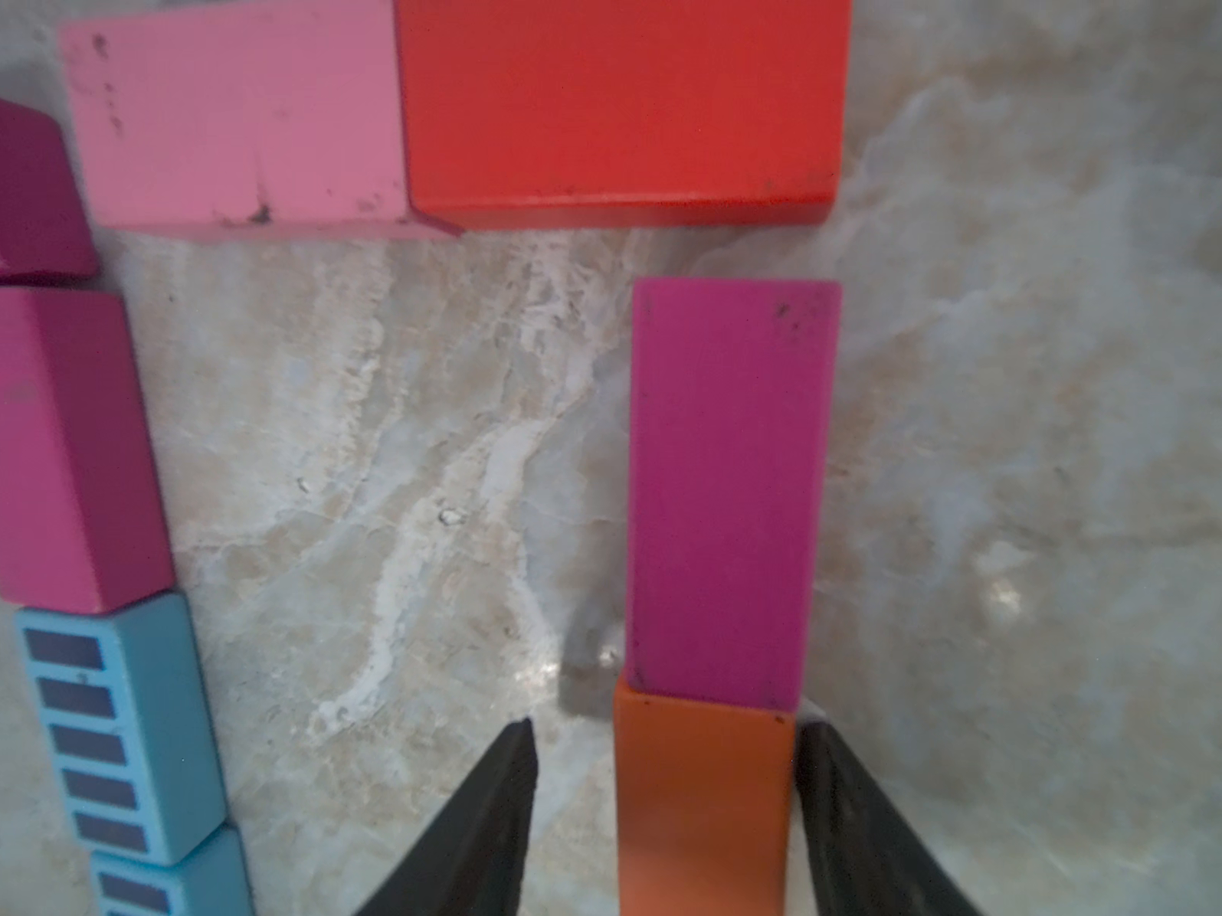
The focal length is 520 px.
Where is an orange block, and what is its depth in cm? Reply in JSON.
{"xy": [702, 803], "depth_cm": 8.8}
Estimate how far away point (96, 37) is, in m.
0.082
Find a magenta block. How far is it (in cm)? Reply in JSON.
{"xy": [730, 492], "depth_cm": 7.7}
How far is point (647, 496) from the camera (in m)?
0.080
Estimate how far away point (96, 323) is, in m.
0.103
